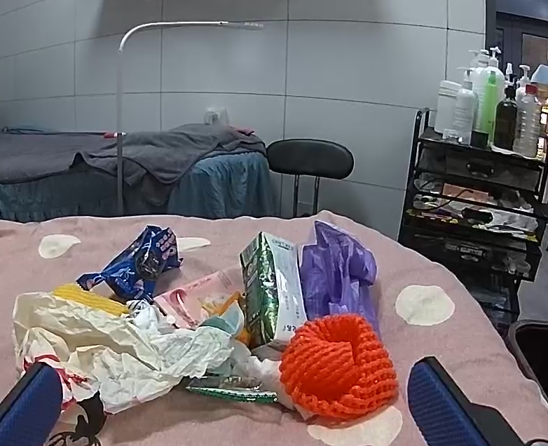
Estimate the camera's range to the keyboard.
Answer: Can't see any keyboard.
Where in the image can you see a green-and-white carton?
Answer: (270, 290)
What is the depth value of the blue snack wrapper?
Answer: ~43.2 centimetres.
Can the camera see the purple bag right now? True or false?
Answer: True.
